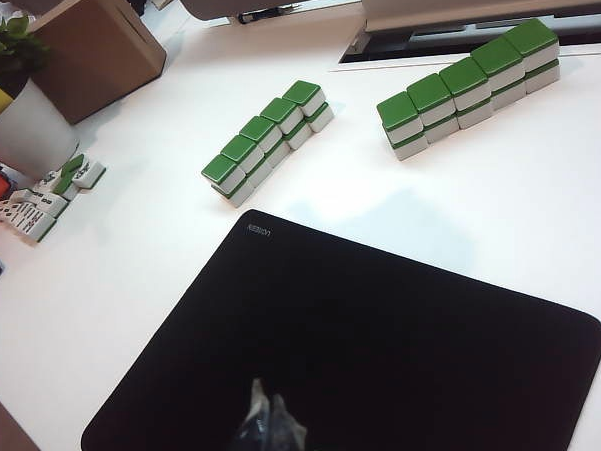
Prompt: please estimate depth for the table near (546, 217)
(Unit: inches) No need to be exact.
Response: 14 inches

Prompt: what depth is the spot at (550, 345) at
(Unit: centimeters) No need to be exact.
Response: 29 centimeters

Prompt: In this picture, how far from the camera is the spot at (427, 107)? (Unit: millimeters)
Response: 420 millimeters

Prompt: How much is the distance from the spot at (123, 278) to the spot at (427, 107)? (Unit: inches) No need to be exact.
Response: 16 inches

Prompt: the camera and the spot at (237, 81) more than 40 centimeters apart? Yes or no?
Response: yes

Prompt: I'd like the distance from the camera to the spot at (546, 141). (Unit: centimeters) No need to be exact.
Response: 39 centimeters

